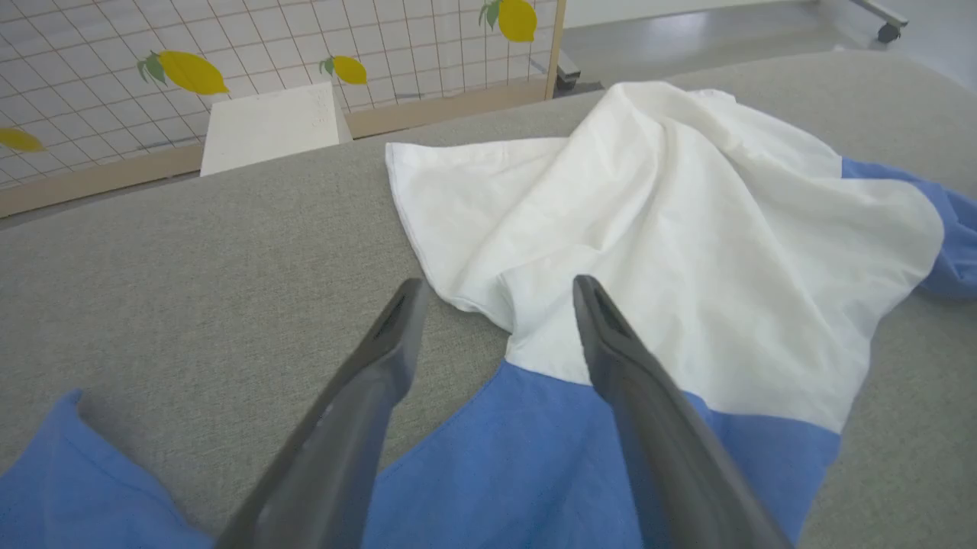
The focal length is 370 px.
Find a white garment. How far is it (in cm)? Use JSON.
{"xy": [754, 256], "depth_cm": 20.2}
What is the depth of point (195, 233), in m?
0.244
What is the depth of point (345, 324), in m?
0.202
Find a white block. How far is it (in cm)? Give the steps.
Pixel: (276, 124)
Edges: (205, 140), (339, 108)
Apparent span = sqrt((339 - 205)^2 + (140 - 108)^2) = 138 px
Actual span ≈ 23.5 cm
Depth = focal length * actual span / apparent span = 370 * 23.5 / 138 = 63.0 cm
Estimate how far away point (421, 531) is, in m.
0.146
